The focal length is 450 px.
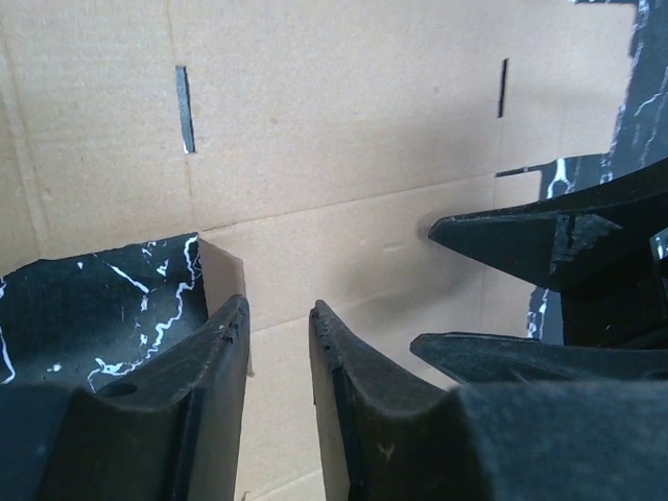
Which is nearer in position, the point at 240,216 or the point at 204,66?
the point at 204,66

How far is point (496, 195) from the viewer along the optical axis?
0.27 metres

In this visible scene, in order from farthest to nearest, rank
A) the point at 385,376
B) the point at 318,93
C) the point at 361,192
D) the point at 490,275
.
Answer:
1. the point at 490,275
2. the point at 361,192
3. the point at 318,93
4. the point at 385,376

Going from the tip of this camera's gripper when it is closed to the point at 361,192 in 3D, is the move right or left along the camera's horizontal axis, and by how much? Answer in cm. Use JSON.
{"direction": "right", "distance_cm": 3.1}

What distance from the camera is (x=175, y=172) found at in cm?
16.1

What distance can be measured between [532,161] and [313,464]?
0.713 ft

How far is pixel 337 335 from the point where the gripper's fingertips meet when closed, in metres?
0.04

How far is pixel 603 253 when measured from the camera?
21.9cm

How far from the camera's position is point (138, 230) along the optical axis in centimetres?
15.7

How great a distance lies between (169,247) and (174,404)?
0.12 metres

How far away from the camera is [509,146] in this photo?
26.9 cm

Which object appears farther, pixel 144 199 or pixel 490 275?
pixel 490 275

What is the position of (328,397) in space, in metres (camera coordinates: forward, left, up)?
(0.097, 0.001, -0.031)

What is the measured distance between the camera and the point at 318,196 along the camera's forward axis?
7.89 inches

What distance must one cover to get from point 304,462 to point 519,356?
0.13 meters

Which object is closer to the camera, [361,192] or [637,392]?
[637,392]

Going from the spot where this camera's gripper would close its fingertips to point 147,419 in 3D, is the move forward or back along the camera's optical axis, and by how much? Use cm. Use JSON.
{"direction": "back", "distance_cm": 10.4}

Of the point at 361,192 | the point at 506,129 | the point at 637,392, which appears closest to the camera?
the point at 637,392

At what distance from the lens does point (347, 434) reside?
0.07m

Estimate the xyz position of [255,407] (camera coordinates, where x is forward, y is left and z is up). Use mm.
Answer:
(208, 37, -74)

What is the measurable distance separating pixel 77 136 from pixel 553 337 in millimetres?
346

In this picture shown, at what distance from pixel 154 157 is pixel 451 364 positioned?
0.14 metres

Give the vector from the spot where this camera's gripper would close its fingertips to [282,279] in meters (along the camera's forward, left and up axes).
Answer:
(0.051, 0.004, 0.006)

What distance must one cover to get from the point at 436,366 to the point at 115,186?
0.467 ft

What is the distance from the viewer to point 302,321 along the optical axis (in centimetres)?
21.2

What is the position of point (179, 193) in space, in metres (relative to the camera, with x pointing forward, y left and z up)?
(0.163, 0.058, 0.021)

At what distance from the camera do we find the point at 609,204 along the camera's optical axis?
0.658ft
